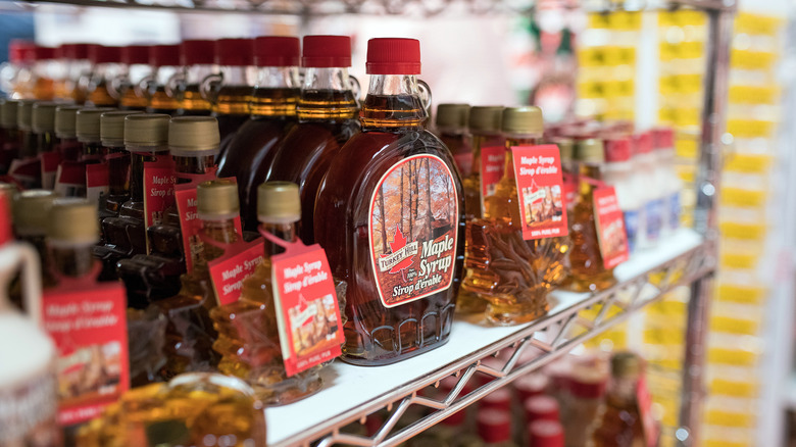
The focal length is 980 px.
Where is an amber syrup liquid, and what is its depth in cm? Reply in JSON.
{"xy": [354, 245], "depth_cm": 62.8}
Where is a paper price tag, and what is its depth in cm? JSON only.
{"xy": [88, 347], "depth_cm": 51.3}
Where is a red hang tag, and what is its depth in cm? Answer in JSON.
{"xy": [305, 306], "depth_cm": 58.2}
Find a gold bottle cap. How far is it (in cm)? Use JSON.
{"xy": [193, 136], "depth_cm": 59.1}
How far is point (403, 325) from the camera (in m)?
0.659
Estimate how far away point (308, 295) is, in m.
0.584
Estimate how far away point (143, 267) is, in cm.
59.0
